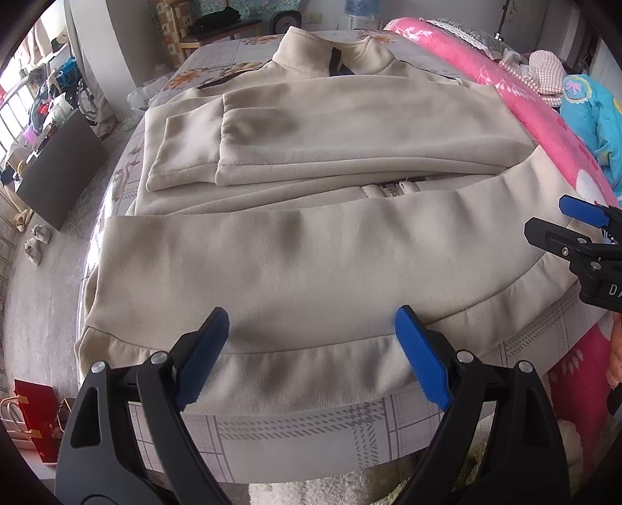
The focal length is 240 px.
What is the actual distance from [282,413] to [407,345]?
0.067 metres

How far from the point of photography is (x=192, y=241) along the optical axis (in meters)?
0.137

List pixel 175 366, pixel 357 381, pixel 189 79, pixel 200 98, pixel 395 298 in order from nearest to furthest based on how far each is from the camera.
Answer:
1. pixel 175 366
2. pixel 357 381
3. pixel 395 298
4. pixel 200 98
5. pixel 189 79

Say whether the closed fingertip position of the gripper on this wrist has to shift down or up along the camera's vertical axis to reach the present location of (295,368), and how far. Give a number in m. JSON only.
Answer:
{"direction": "down", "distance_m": 0.023}

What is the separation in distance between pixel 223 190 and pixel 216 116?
8.8 cm

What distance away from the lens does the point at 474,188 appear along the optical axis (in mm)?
157

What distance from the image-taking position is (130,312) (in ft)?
0.395

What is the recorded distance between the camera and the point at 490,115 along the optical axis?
206mm

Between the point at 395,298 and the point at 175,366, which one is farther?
the point at 395,298

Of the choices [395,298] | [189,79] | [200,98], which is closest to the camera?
[395,298]

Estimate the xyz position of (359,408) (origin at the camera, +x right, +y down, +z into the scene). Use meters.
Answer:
(0.027, 0.090, 0.109)

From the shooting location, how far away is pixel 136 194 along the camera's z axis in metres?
0.179

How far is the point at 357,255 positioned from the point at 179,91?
1.202ft

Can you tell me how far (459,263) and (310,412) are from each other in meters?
0.124

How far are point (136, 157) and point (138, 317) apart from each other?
19.1cm

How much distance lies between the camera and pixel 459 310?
0.375ft

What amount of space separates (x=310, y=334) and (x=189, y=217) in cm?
10.6

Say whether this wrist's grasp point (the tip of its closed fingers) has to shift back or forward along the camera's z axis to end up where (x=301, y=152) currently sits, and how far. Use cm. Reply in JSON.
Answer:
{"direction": "forward", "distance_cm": 2.6}

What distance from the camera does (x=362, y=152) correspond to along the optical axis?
0.158 meters

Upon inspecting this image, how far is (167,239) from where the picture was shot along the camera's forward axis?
0.136m

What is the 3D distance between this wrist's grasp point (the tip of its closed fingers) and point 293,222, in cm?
5.3

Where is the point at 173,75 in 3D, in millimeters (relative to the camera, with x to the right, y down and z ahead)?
(-281, -349, 328)

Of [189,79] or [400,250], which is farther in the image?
[189,79]

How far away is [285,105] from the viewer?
206mm

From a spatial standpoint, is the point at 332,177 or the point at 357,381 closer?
the point at 357,381

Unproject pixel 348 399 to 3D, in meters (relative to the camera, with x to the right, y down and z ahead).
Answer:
(0.017, 0.071, 0.095)

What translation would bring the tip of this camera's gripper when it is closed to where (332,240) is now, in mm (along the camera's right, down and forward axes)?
(12, -39, 9)
